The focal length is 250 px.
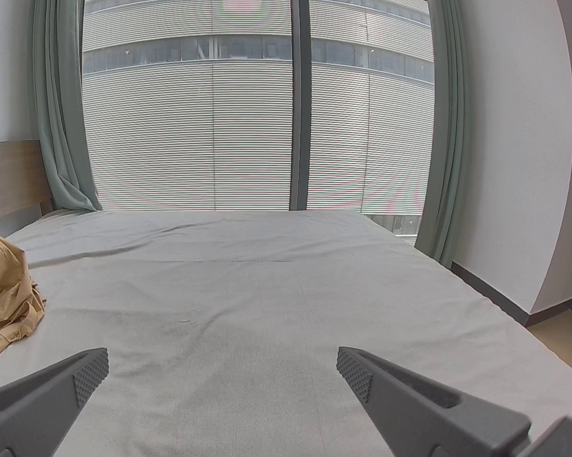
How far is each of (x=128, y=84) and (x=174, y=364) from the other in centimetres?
152.7

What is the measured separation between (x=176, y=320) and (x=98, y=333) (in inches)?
6.81

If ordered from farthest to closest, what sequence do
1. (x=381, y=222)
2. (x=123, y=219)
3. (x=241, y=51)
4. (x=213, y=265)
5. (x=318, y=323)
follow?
1. (x=381, y=222)
2. (x=241, y=51)
3. (x=123, y=219)
4. (x=213, y=265)
5. (x=318, y=323)

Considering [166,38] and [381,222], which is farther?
[381,222]

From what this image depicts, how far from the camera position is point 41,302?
15.86 inches

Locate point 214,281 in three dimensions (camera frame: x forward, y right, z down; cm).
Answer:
(66.0, -19.5, 14.8)

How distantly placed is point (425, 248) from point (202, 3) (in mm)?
2122

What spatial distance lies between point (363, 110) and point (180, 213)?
124.7 centimetres

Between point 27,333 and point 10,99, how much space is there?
141.0 centimetres

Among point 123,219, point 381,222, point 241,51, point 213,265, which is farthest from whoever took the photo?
point 381,222

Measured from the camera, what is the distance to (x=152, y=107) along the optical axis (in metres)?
1.224

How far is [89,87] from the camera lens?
106.6 cm

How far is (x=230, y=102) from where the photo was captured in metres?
1.348

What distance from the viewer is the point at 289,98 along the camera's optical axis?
1438 mm

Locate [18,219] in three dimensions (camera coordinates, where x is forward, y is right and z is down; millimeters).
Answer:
(843, -1415, -47)

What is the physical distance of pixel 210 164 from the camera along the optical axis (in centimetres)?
142.2

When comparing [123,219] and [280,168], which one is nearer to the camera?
[123,219]

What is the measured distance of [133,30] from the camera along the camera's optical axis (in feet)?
3.464

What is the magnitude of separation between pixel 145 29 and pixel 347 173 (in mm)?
1531

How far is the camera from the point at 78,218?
1057mm

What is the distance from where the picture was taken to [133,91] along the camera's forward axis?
3.813 ft

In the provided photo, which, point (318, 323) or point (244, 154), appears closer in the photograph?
point (318, 323)

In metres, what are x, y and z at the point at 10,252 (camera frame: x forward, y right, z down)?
(0.336, -0.606, 0.059)
